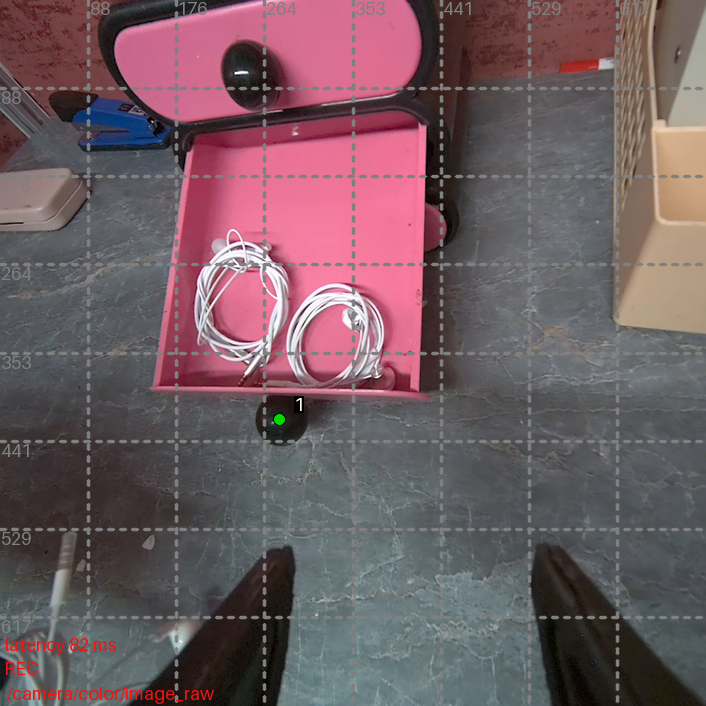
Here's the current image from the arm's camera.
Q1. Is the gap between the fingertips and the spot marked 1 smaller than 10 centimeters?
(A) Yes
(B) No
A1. (B)

